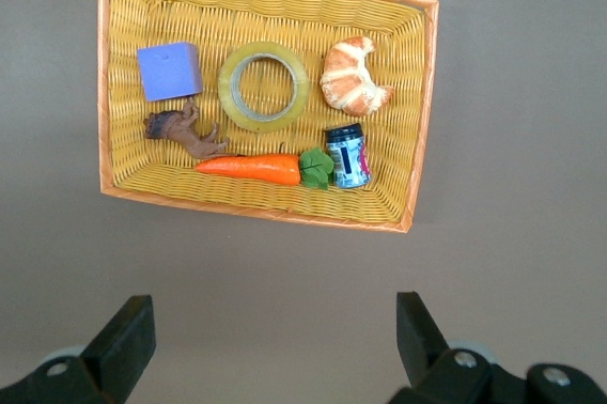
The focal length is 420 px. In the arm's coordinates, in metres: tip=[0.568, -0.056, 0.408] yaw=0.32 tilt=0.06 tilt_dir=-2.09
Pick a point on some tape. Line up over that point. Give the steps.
Tape: at (260, 123)
Spot straight below the gripper: (305, 148)
Offset right in the image ≈ -0.056 m
Offset up in the image ≈ 0.038 m
Image right, in the arm's axes = (cos(yaw), sin(yaw)) = (cos(0.32), sin(0.32)) = (0.949, 0.315)
Image up, in the arm's axes = (-sin(yaw), cos(yaw)) = (-0.315, 0.949)
Move = offset right * image right + offset up * image up = -0.056 * (0.949, 0.315) + 0.038 * (-0.315, 0.949) = (-0.065, 0.018) m
New position = tip + move = (0.568, -0.056) + (-0.065, 0.018) = (0.503, -0.038) m
Length of the move = sqrt((-0.065)^2 + 0.018^2) = 0.067 m
Lined up before moving (within 0.02 m)? 0.067 >= 0.02, so no
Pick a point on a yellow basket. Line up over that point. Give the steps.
Yellow basket: at (219, 11)
Spot straight below the gripper: (305, 148)
Offset right in the image ≈ -0.106 m
Offset up in the image ≈ 0.178 m
Image right, in the arm's axes = (cos(yaw), sin(yaw)) = (cos(0.32), sin(0.32)) = (0.949, 0.315)
Image up, in the arm's axes = (-sin(yaw), cos(yaw)) = (-0.315, 0.949)
Move = offset right * image right + offset up * image up = -0.106 * (0.949, 0.315) + 0.178 * (-0.315, 0.949) = (-0.157, 0.136) m
New position = tip + move = (0.568, -0.056) + (-0.157, 0.136) = (0.411, 0.080) m
Length of the move = sqrt((-0.157)^2 + 0.136^2) = 0.208 m
Lined up before moving (within 0.02 m)? 0.208 >= 0.02, so no
